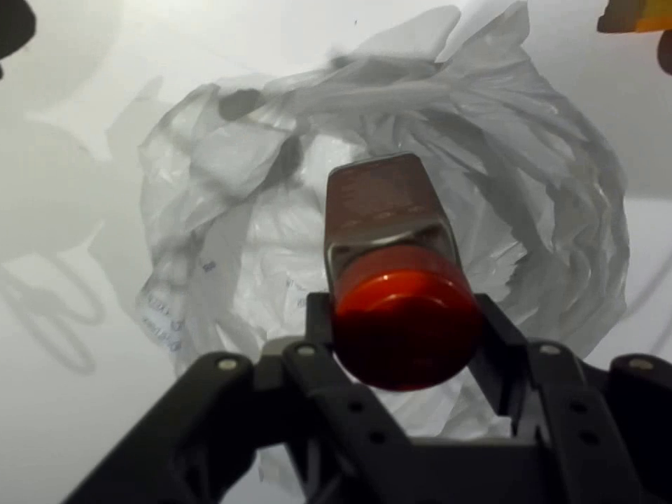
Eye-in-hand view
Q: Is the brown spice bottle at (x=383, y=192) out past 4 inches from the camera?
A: Yes.
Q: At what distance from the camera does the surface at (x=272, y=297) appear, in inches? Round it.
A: 15
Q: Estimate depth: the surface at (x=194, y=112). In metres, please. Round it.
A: 0.25
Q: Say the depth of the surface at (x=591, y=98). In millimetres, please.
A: 346
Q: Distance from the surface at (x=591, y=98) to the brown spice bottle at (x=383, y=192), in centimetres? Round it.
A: 22
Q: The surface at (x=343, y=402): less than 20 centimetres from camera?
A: Yes.
